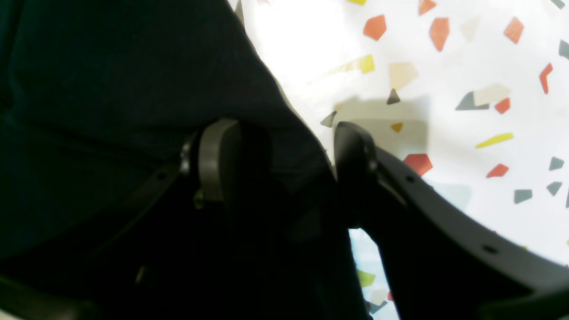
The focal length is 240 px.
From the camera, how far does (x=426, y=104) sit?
104mm

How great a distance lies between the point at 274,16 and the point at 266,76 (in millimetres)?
27

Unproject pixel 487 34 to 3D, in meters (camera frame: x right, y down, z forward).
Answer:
(0.078, -0.049, 0.093)

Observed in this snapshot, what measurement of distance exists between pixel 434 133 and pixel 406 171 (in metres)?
0.04

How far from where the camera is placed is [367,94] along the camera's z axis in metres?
0.11

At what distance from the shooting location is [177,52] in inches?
4.06

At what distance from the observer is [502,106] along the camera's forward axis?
0.323ft

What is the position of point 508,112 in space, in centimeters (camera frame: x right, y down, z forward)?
(9.2, -2.0, 9.9)

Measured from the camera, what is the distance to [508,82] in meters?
0.10

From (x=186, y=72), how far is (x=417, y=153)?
108 mm

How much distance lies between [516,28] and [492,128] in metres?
0.04

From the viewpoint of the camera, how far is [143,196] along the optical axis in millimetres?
71

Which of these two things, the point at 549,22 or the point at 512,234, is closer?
the point at 549,22

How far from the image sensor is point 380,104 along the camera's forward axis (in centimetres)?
10.7

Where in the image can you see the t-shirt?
(110, 88)

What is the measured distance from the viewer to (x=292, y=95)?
0.356 feet
